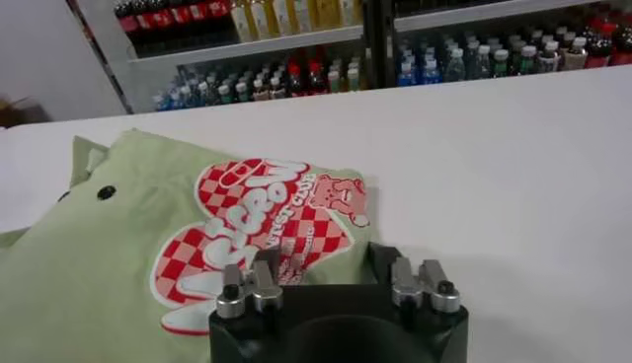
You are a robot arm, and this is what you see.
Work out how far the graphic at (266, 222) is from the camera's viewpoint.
Somewhere near 26.1 cm.
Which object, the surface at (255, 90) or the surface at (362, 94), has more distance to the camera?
the surface at (255, 90)
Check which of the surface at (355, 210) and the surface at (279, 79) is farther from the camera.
The surface at (279, 79), it's more distant.
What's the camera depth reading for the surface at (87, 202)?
The depth is 33.0 cm.
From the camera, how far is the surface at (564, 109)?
32.9 cm.
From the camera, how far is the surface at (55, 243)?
Maybe 29.2 cm.
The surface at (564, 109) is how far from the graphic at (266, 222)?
Just about 31.7 cm.
